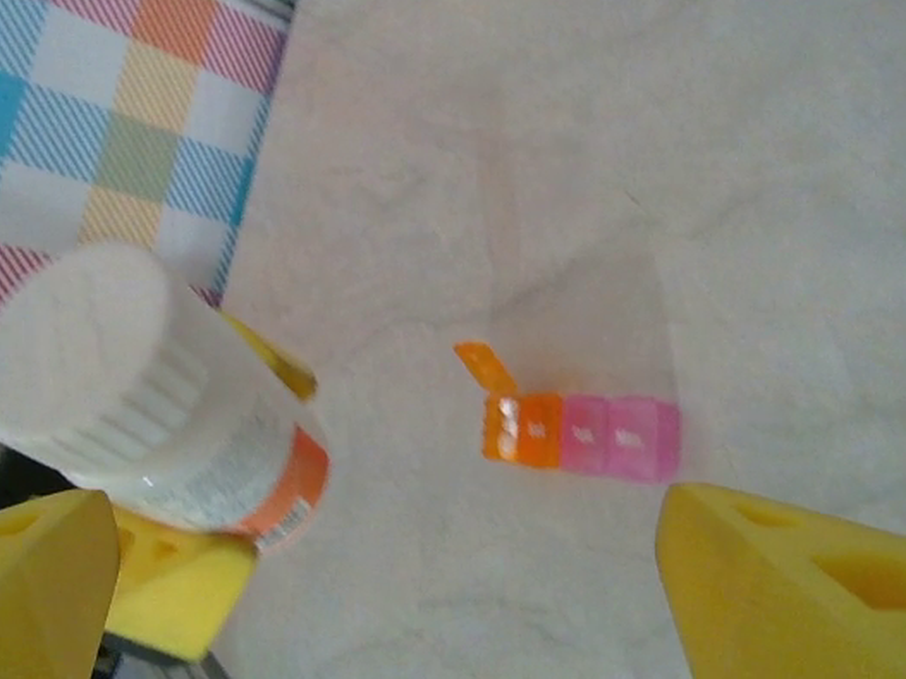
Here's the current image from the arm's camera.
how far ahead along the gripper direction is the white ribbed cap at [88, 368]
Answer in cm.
2.7 cm ahead.

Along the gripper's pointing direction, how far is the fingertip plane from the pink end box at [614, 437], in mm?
It's 196 mm.

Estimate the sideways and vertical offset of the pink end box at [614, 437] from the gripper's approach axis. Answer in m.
You'd move 0.118 m to the right and 0.151 m down.

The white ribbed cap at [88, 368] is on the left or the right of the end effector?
The white ribbed cap at [88, 368]? left.

